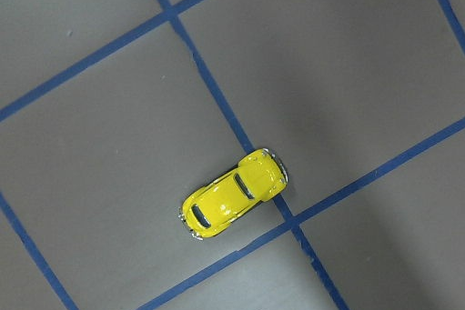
The estimated length of the car is eleven centimetres.
